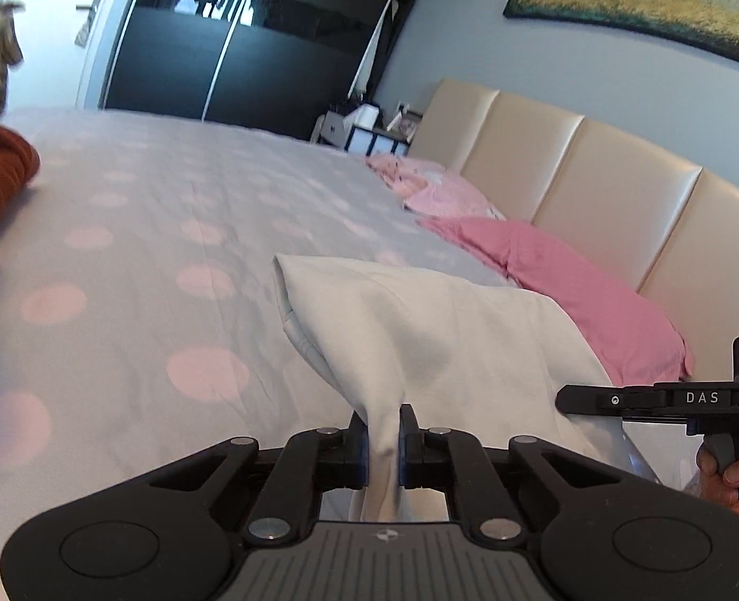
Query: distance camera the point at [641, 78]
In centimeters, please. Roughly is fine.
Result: Its depth is about 96 centimeters.
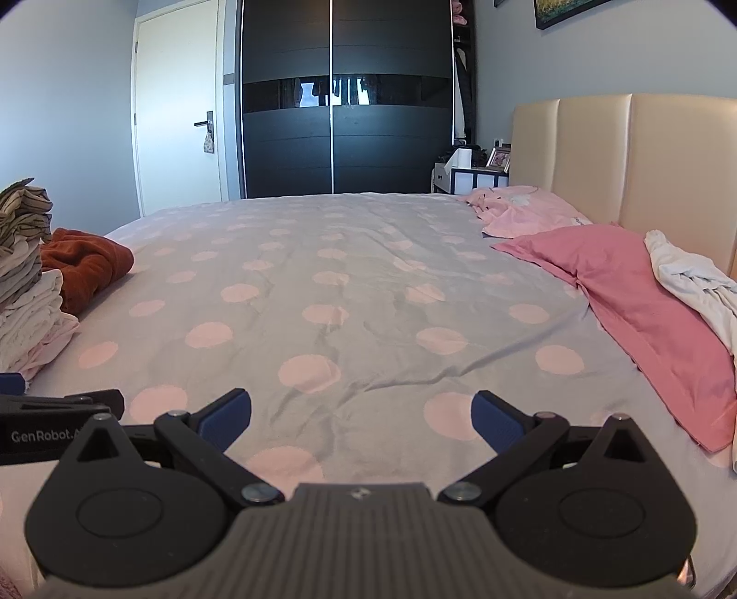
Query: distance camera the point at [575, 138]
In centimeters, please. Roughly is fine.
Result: Its depth is about 104 centimeters.
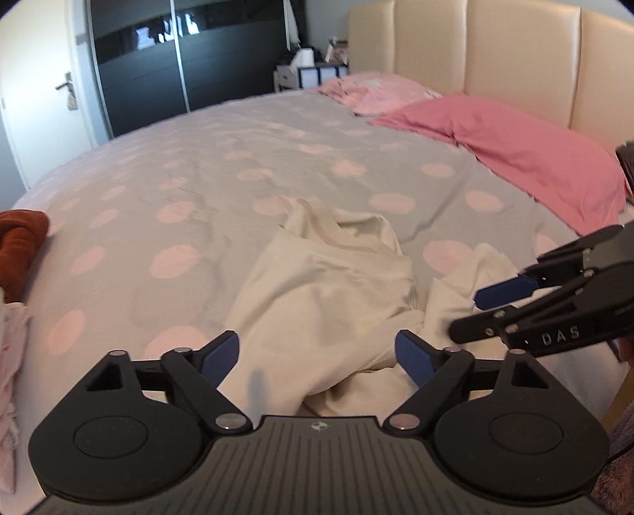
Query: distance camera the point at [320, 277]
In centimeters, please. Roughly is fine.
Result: Its depth is about 27 centimeters.
